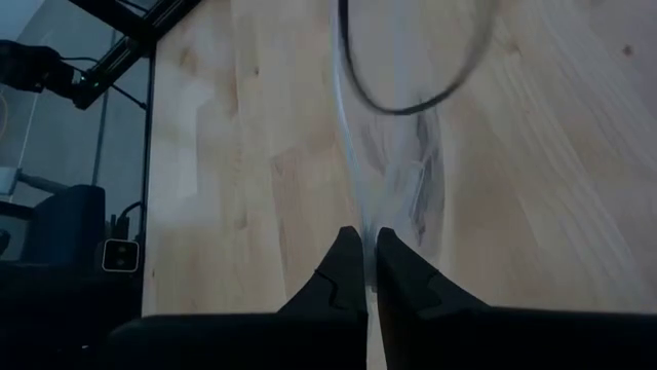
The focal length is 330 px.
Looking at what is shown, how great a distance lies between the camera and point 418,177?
25.5 cm

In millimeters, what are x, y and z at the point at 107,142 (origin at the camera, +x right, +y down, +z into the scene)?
(-1450, -284, 2149)

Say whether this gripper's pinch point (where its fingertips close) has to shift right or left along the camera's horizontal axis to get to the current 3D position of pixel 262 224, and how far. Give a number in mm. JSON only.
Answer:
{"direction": "left", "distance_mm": 84}

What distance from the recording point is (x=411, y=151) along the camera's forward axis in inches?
10.39

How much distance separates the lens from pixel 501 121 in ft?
0.82

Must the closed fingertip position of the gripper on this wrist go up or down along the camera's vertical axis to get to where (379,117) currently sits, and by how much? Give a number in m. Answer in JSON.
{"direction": "up", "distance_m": 0.077}

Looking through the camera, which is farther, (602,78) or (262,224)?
(262,224)

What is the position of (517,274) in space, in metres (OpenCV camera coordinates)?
(0.125, 0.059, 0.220)

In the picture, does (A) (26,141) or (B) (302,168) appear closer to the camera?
(B) (302,168)

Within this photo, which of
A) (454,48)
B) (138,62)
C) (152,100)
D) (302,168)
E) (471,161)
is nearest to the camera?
(471,161)

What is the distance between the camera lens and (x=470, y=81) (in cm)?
27.3

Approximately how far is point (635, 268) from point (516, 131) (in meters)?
0.11

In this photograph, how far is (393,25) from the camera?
12.64 inches

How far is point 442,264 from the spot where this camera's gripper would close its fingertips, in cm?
16.2

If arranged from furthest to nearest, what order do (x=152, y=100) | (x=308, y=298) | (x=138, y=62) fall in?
(x=138, y=62)
(x=152, y=100)
(x=308, y=298)

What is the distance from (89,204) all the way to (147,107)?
772 millimetres

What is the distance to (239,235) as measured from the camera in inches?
14.71

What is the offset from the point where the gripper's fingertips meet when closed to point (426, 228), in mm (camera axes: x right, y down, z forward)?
(62, 14, 142)

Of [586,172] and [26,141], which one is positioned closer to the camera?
[586,172]

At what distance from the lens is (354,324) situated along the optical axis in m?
0.04

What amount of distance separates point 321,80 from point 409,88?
0.12 m

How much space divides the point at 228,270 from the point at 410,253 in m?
0.33

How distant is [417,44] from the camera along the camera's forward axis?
0.31m

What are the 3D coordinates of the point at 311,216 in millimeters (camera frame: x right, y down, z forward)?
(-18, 29, 326)

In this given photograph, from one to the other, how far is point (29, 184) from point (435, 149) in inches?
58.14

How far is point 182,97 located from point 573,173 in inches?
20.37

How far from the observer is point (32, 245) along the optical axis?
1197 millimetres
